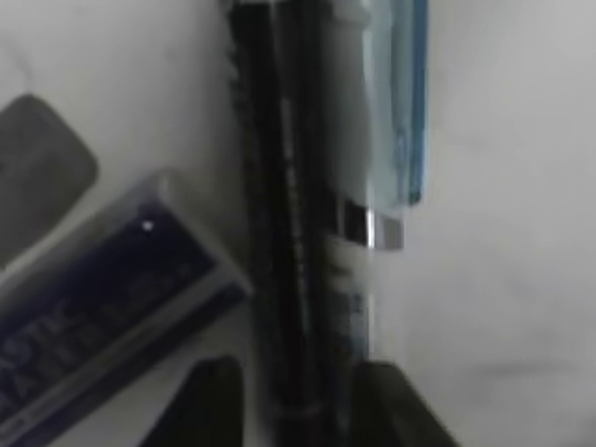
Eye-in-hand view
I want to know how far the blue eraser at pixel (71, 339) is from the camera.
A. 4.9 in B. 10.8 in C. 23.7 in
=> A
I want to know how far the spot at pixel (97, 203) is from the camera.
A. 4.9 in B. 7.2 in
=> A
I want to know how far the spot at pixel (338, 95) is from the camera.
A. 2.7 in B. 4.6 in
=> B
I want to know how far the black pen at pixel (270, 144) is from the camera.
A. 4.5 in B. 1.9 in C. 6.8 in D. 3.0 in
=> A
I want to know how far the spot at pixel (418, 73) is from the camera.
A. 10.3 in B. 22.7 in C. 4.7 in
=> C
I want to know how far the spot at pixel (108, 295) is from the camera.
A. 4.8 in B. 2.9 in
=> A
